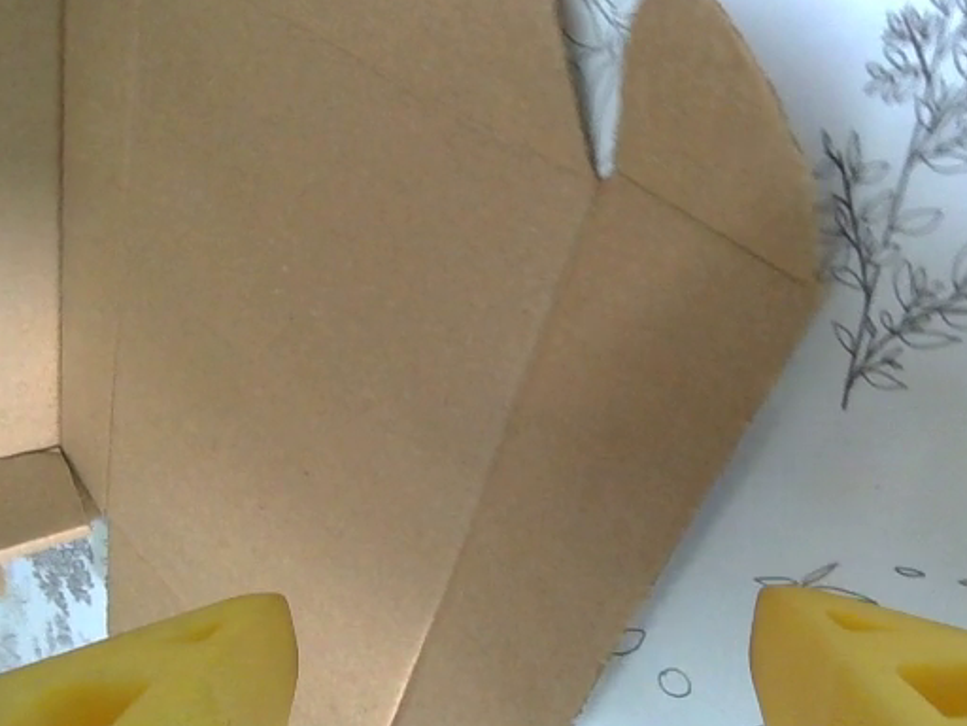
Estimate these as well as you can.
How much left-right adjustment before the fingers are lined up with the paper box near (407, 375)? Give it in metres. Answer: left: 0.024
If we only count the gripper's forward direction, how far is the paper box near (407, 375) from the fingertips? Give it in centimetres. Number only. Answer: 7.0
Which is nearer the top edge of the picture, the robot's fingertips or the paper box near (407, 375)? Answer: the paper box near (407, 375)
